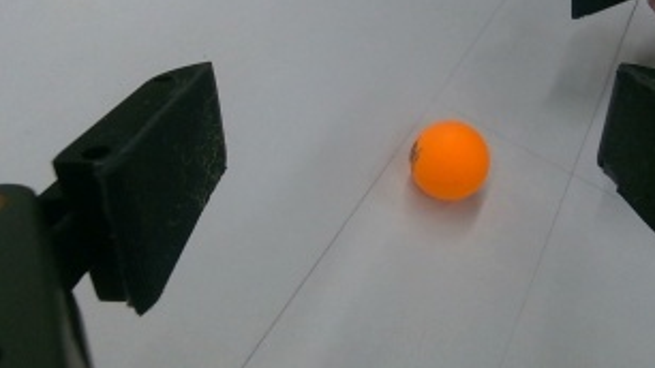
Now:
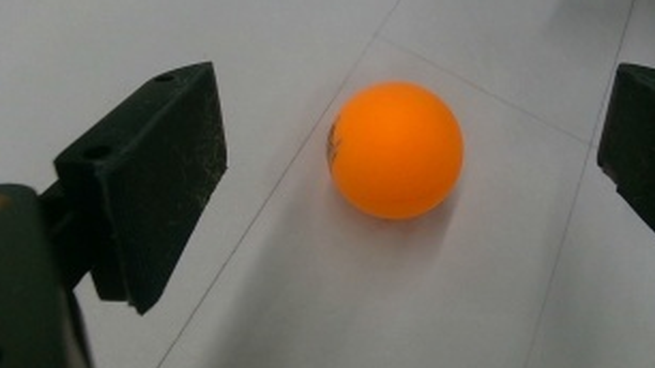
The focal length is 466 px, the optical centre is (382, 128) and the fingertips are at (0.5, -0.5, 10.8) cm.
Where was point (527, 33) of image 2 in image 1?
[531, 103]
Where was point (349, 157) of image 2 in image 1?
[427, 157]
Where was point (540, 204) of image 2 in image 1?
[537, 207]
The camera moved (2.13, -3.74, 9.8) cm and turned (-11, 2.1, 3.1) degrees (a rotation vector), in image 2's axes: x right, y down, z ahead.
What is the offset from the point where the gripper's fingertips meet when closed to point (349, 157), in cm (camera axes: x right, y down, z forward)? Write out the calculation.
Same point in image 1: (427, 157)
Lens distortion: small
With the camera's turn undone = (427, 157) rotated by (11, -2.1, -3.1) degrees = (409, 65)
Disparity in y = 65 - 157 = -92 px
Pixels from centre = 65 - 128 = -63 px
Depth = (focal length * move down - pixels from centre * move ahead) / disparity = (466 * (-3.74) - (-63) * 9.8) / (-92) = (-1742.84 - (-617.4)) / (-92) = -1125.44 / (-92) = 12.2 cm
Right of the camera = (x - centre x) * depth / focal length = (349 - 382) * 12.2 / 466 = -0.9 cm
Down from the camera = (y - centre y) * depth / focal length = (157 - 128) * 12.2 / 466 = 0.8 cm
From the fingertips = (right, down, depth) - fingertips = (-0.9, 0.8, 12.2) - (0.5, -0.5, 10.8) = (-1.4, 1.3, 1.4) cm
If I closed now, would that point be between the fingertips? maybe
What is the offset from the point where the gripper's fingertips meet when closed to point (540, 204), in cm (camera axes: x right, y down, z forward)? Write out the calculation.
Same point in image 1: (537, 207)
Lens distortion: small
With the camera's turn undone = (537, 207) rotated by (11, -2.1, -3.1) degrees = (518, 109)
Disparity in y = 109 - 204 = -95 px
Pixels from centre = 109 - 128 = -19 px
Depth = (focal length * move down - pixels from centre * move ahead) / disparity = (466 * (-3.74) - (-19) * 9.8) / (-95) = (-1742.84 - (-186.2)) / (-95) = -1556.64 / (-95) = 16.4 cm
Right of the camera = (x - centre x) * depth / focal length = (540 - 382) * 16.4 / 466 = 5.6 cm
Down from the camera = (y - centre y) * depth / focal length = (204 - 128) * 16.4 / 466 = 2.7 cm
From the fingertips = (right, down, depth) - fingertips = (5.6, 2.7, 16.4) - (0.5, -0.5, 10.8) = (5.1, 3.2, 5.6) cm
If I closed now, would that point be between the fingertips? no
